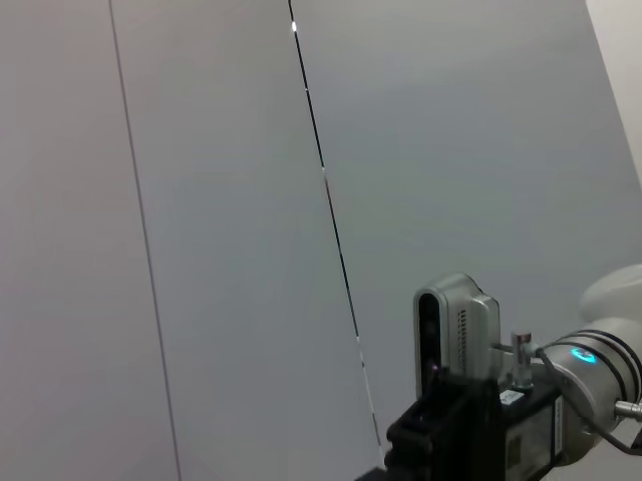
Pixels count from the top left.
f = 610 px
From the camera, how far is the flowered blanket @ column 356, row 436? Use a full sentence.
I can't answer that: there isn't a flowered blanket in the photo.
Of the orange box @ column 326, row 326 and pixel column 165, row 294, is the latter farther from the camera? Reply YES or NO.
I can't spot any orange box.
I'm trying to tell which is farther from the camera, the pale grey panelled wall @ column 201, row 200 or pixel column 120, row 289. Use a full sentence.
Between the pale grey panelled wall @ column 201, row 200 and pixel column 120, row 289, the one lying at greater depth is the pale grey panelled wall @ column 201, row 200.
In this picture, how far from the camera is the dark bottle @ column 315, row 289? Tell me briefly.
This photo doesn't show any dark bottle.
